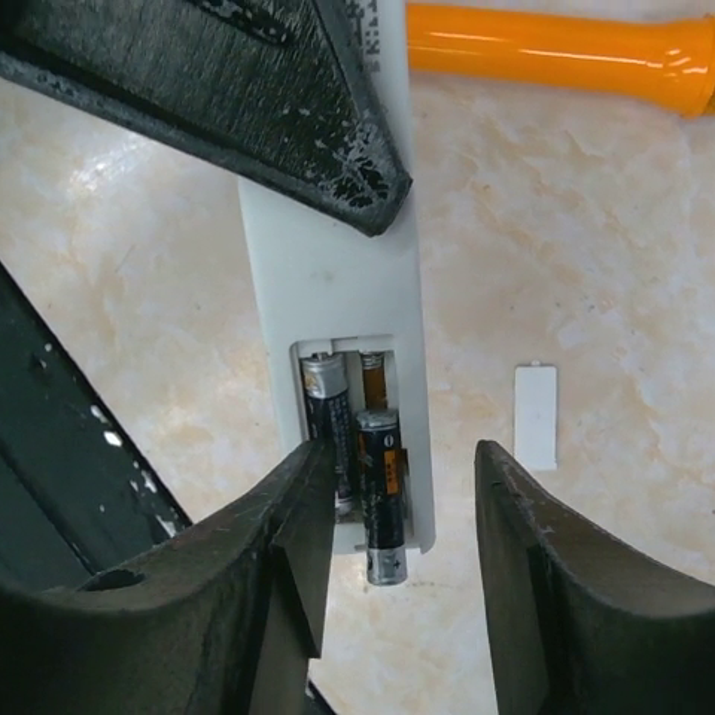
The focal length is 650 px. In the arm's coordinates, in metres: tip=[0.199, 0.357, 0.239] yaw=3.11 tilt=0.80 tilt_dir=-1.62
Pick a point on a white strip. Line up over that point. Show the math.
White strip: at (534, 376)
Where the gripper would land: (400, 448)
Offset right in the picture: about 0.078 m
Offset up in the picture: about -0.004 m
Picture right, in the arm's axes = (cos(yaw), sin(yaw)) = (cos(3.11), sin(3.11)) = (-1.000, 0.032)
Picture up, in the arm's axes = (-sin(yaw), cos(yaw)) = (-0.032, -1.000)
Move = offset right * picture right + offset up * picture up = 0.078 * (-1.000, 0.032) + (-0.004) * (-0.032, -1.000) = (-0.078, 0.006) m
Goal = tip + move = (0.199, 0.357) + (-0.078, 0.006) = (0.121, 0.363) m
Length of the move = sqrt((-0.078)^2 + 0.006^2) = 0.078 m
Lined up before moving (within 0.02 m)? 0.078 >= 0.02, so no
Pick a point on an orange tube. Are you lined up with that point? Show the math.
Orange tube: at (656, 63)
Where the gripper would land: (400, 448)
Offset right in the picture: about 0.127 m
Offset up in the picture: about 0.157 m
Picture right, in the arm's axes = (cos(yaw), sin(yaw)) = (cos(3.11), sin(3.11)) = (-1.000, 0.032)
Picture up, in the arm's axes = (-sin(yaw), cos(yaw)) = (-0.032, -1.000)
Move = offset right * picture right + offset up * picture up = 0.127 * (-1.000, 0.032) + 0.157 * (-0.032, -1.000) = (-0.132, -0.153) m
Goal = tip + move = (0.199, 0.357) + (-0.132, -0.153) = (0.067, 0.204) m
Length of the move = sqrt((-0.132)^2 + (-0.153)^2) = 0.202 m
Lined up (within 0.02 m)? 0.202 >= 0.02, so no
